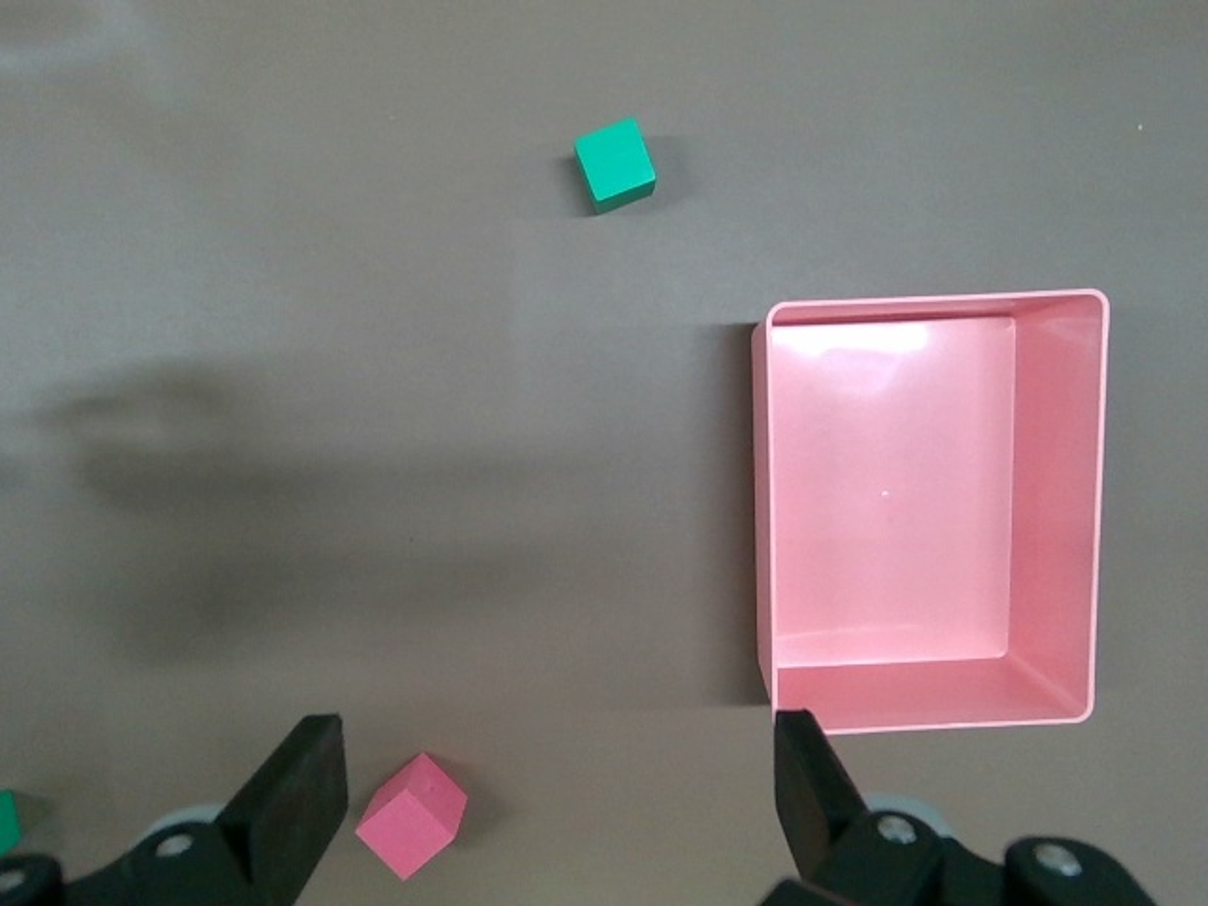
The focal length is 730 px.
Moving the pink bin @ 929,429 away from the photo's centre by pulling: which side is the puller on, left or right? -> Right.
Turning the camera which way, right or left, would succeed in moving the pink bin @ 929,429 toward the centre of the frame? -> Right.
